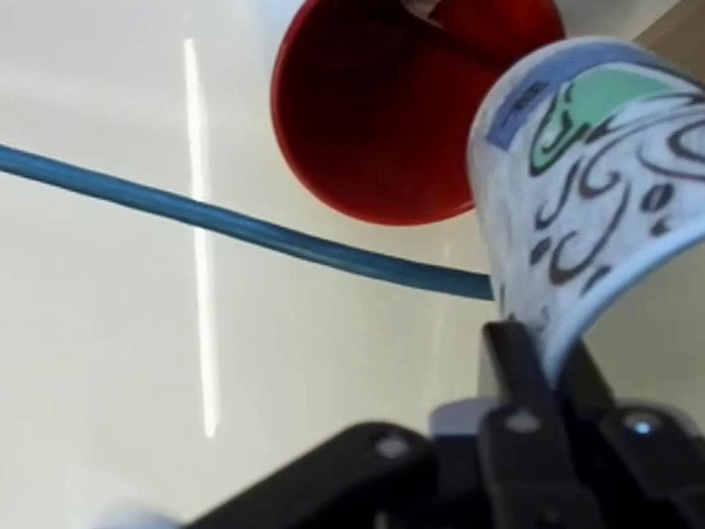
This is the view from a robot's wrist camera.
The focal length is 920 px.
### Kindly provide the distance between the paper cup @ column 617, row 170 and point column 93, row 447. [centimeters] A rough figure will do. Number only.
36

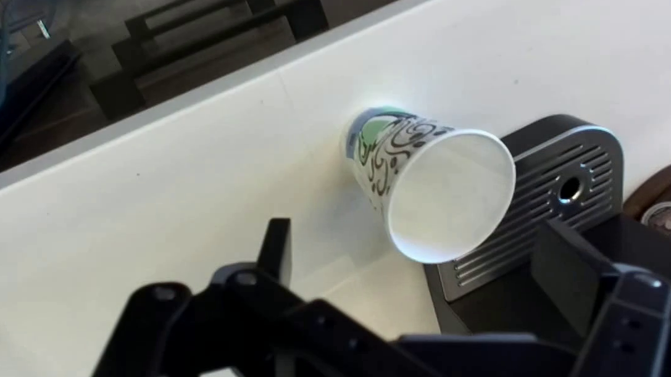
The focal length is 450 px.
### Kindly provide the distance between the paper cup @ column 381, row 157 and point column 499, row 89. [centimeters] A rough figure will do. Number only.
17

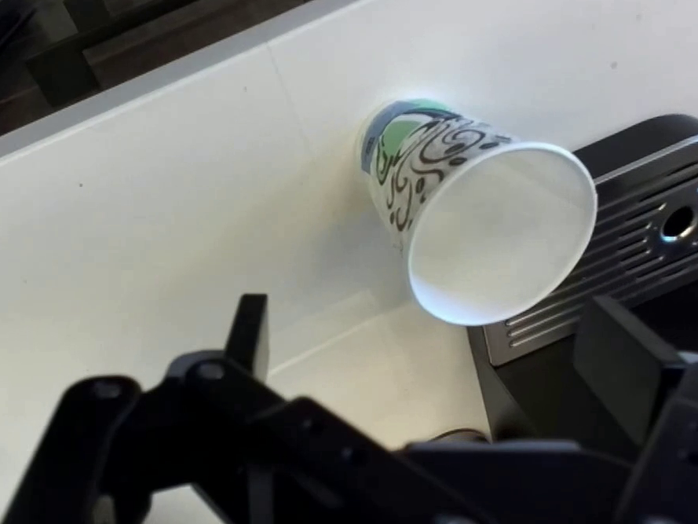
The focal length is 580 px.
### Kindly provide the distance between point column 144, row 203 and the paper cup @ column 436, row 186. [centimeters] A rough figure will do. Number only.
17

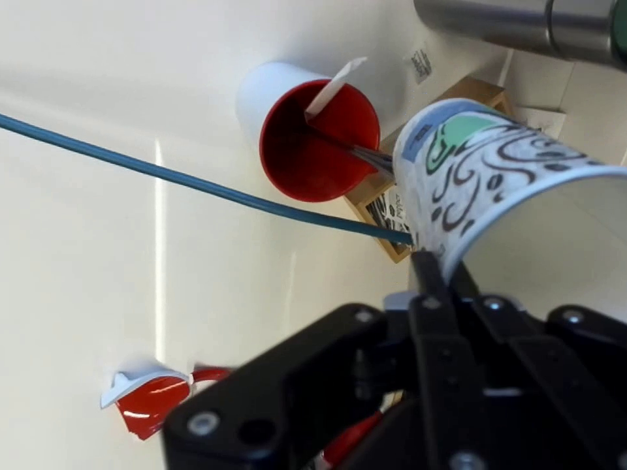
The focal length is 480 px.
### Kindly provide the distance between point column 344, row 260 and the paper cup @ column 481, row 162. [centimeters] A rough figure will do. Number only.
38

